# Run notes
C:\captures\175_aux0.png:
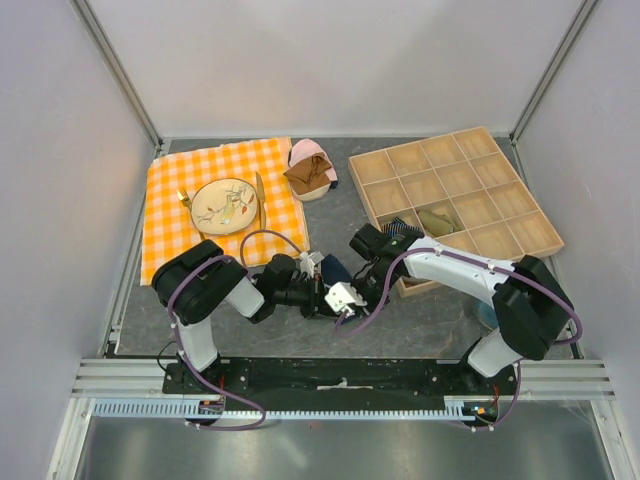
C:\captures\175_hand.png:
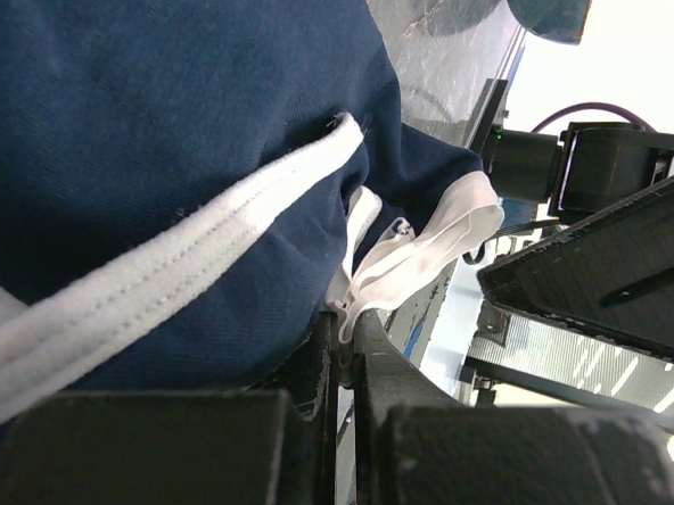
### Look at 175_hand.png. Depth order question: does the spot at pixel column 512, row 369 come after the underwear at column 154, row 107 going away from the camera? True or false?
true

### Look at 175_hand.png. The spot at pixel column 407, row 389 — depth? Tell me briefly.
Roughly 77 mm.

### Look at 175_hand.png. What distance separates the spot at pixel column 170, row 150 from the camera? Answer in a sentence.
The depth is 74 mm.

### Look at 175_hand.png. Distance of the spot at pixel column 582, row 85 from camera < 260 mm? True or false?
false

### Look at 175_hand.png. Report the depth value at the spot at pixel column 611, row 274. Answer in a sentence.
The spot at pixel column 611, row 274 sits about 124 mm away.

